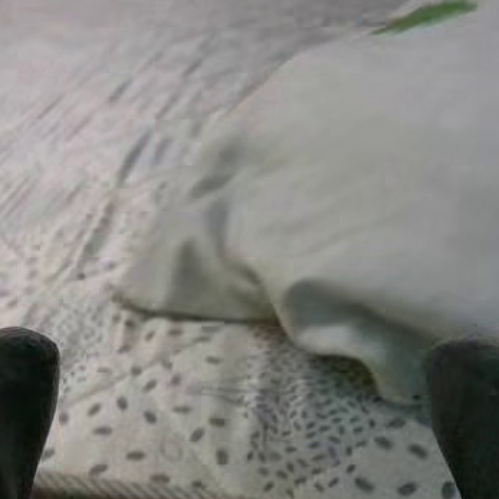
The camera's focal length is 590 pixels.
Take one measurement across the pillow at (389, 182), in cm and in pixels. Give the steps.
Physical span ≈ 17.0 cm
Opposite edges: (389, 33), (389, 399)
Apparent span = 399 - 33 = 366 px
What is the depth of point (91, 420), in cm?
28.1
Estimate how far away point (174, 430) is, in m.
0.27
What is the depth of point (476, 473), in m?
0.09
